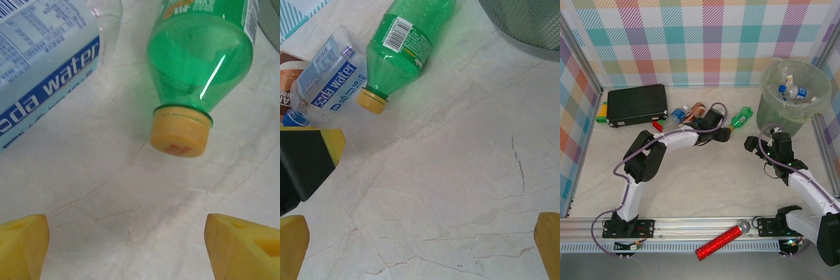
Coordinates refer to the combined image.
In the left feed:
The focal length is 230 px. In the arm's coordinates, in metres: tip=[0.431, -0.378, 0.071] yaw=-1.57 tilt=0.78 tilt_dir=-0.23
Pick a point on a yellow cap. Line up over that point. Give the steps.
Yellow cap: pixel (180, 134)
Where the gripper would land: (108, 222)
Gap right in the image ≈ 0.027 m
Gap up in the image ≈ 0.041 m
Image right, in the arm's axes = (cos(yaw), sin(yaw)) = (cos(-1.57), sin(-1.57)) = (0.001, -1.000)
Image up, in the arm's axes = (-sin(yaw), cos(yaw)) = (1.000, 0.001)
Move = gap right × image right + gap up × image up = 0.027 × (0.001, -1.000) + 0.041 × (1.000, 0.001) = (0.041, -0.027) m
Target = tip + move = (0.431, -0.378) + (0.041, -0.027) = (0.472, -0.405) m
Distance to move = √(0.041² + (-0.027)²) = 0.049 m
Already lined up (within 0.02 m)? 0.049 ≥ 0.02, so no
